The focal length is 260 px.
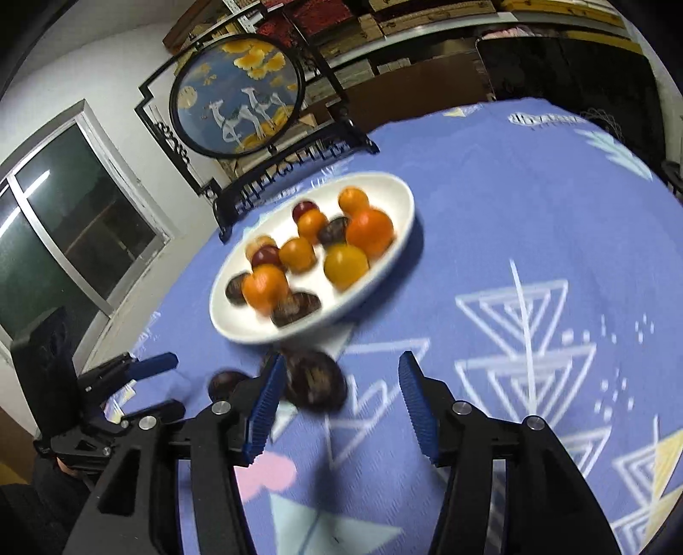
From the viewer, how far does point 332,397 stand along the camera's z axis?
156mm

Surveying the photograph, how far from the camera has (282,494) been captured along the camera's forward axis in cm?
13.0

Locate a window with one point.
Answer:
(64, 222)

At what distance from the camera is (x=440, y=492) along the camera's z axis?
97mm

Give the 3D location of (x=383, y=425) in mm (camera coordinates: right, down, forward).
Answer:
(24, 80, 140)

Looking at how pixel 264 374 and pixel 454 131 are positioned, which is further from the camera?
pixel 454 131

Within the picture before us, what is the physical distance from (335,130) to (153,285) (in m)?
1.192

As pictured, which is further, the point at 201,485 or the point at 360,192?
the point at 360,192

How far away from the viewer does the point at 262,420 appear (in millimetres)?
81

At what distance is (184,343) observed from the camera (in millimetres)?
321

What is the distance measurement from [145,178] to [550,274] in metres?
1.627

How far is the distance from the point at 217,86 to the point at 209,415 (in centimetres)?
61.1

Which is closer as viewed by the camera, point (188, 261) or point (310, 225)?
point (310, 225)

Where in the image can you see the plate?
(397,239)

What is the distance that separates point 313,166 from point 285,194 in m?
0.093

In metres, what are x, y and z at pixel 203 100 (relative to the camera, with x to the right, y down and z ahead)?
(-0.301, -0.410, 0.394)

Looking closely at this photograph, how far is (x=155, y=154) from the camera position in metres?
1.050

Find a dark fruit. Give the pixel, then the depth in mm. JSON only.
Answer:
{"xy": [315, 381], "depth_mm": 158}

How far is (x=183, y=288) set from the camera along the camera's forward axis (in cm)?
47.0

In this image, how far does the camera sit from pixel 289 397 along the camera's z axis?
154 millimetres
